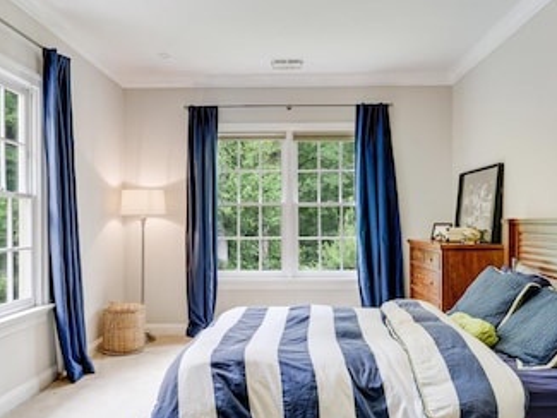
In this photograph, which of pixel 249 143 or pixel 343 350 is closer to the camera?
pixel 343 350

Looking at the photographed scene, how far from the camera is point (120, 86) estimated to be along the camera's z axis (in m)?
5.05

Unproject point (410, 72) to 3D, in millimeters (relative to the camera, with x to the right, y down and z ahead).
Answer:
(1329, -1359, 4903)

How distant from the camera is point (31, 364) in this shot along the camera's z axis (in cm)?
334

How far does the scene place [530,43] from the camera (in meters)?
3.35

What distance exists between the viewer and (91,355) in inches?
165

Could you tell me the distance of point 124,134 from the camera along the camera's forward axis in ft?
16.7

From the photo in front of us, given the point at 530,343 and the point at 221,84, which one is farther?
the point at 221,84

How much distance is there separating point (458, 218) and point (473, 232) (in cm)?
78

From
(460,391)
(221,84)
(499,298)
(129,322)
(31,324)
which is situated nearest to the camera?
(460,391)

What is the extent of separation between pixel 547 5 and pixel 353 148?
2277mm

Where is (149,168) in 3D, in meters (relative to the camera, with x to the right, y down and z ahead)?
(-1.34, -0.41, 5.10)

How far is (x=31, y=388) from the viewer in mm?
3299

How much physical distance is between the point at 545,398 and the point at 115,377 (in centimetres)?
297

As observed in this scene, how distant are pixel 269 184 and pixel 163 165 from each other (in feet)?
3.69

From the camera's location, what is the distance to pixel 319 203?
16.9ft

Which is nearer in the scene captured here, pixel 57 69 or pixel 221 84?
pixel 57 69

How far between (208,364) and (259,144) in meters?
3.41

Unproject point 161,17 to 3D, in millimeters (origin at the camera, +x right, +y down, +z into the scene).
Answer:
(-843, -1377, 3581)

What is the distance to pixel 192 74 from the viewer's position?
16.1ft

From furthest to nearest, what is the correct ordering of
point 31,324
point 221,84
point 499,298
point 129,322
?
point 221,84 → point 129,322 → point 31,324 → point 499,298

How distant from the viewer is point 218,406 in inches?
73.6

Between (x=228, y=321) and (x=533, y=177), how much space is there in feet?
7.45
